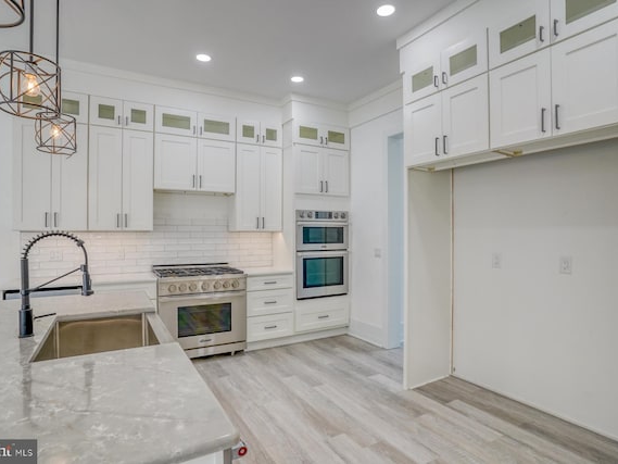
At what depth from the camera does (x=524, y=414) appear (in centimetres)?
268

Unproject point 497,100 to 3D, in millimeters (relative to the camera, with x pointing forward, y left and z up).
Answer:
(2463, -1263, 878)

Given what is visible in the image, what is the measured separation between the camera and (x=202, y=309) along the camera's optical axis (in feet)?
12.9

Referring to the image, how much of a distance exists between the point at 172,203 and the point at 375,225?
7.96ft

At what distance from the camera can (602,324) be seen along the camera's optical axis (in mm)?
2401

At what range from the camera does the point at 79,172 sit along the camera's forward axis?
143 inches

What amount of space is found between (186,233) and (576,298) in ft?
12.6

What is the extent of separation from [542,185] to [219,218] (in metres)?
3.42

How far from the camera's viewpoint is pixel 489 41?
251cm

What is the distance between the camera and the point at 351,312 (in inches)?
189

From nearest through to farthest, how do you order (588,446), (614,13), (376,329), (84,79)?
(614,13), (588,446), (84,79), (376,329)

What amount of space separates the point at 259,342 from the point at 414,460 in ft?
7.91

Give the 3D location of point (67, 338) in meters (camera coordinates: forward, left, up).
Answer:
(1.93, 1.26, -0.56)

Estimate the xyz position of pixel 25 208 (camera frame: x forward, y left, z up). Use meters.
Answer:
(3.43, 2.64, 0.22)

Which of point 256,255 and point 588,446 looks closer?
point 588,446

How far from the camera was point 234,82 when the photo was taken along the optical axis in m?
4.10

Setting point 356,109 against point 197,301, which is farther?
point 356,109

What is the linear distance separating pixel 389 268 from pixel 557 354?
6.21ft

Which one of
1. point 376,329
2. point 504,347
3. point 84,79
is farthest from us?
point 376,329

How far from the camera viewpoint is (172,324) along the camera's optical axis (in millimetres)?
3754

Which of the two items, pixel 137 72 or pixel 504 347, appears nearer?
pixel 504 347

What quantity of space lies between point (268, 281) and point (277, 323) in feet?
1.64

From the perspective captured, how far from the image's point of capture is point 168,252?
14.2 ft
